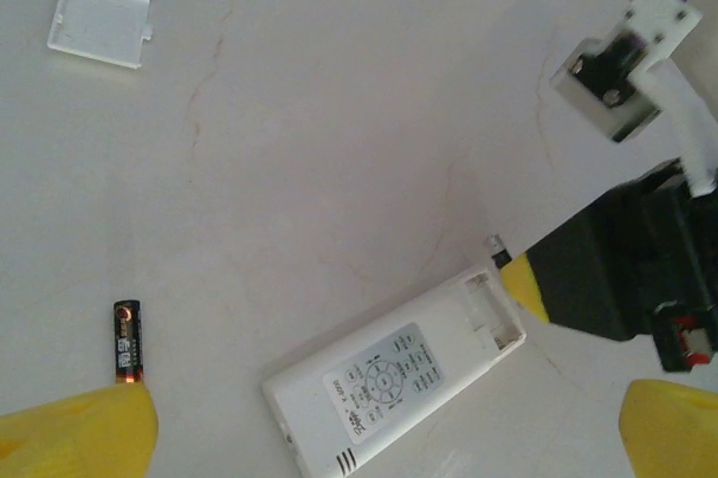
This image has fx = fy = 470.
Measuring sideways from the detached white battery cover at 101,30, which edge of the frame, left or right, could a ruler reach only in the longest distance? Right
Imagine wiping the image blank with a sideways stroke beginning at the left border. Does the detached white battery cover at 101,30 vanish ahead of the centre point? Yes
